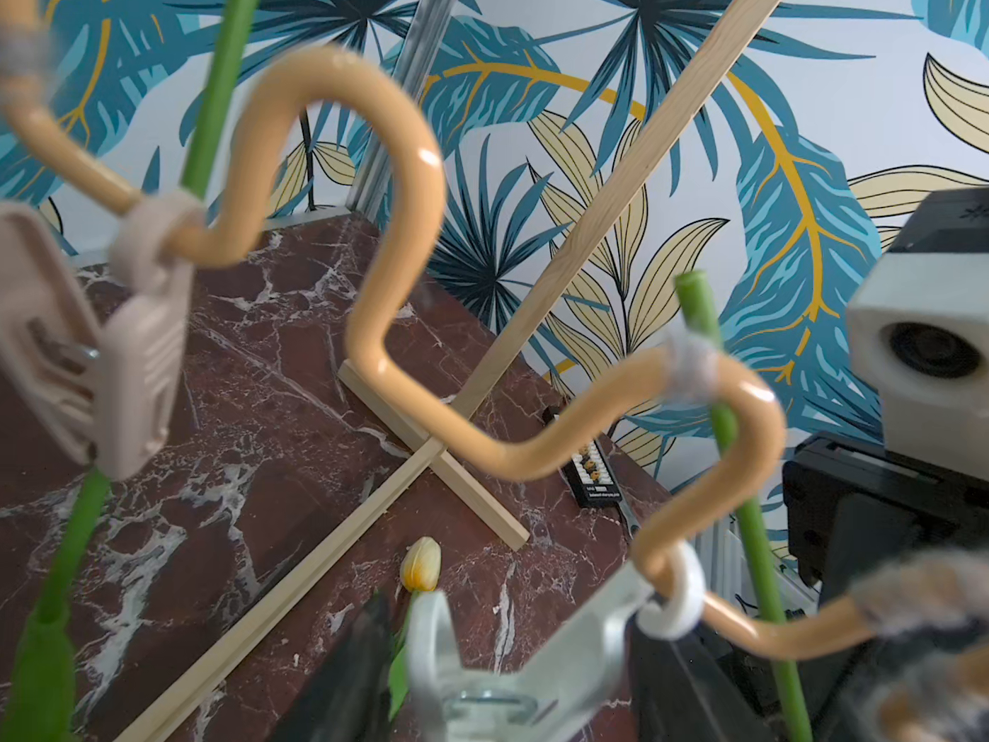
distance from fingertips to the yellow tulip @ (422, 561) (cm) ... 35.8
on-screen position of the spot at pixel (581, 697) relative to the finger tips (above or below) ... below
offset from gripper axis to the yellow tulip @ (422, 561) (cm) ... 7.9 left, 26.3 down
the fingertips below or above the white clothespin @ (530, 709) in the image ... above
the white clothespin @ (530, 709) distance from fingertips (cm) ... 1.6
